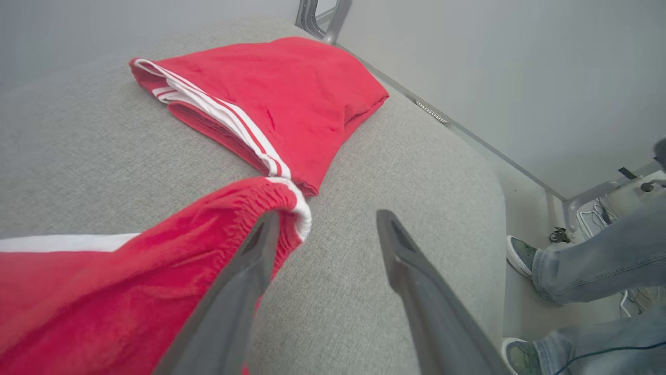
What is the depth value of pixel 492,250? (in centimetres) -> 28.2 centimetres from the camera.
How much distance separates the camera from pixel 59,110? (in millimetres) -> About 177 millimetres.
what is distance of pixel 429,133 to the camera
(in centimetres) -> I'd say 35.4 centimetres.
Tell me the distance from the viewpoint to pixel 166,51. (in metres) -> I'd say 0.252 metres.
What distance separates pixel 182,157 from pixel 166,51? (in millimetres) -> Close to 147 millimetres.
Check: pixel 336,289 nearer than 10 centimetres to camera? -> No
